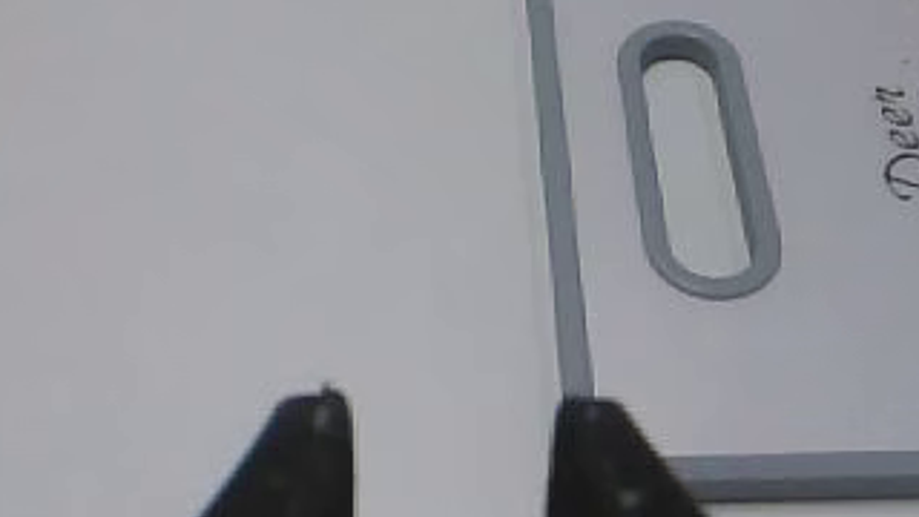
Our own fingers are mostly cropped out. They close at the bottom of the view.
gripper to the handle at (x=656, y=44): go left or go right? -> Right.
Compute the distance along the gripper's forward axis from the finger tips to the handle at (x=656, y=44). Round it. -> 0.35 m.
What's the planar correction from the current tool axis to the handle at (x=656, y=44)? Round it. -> Right 0.07 m and down 0.06 m.
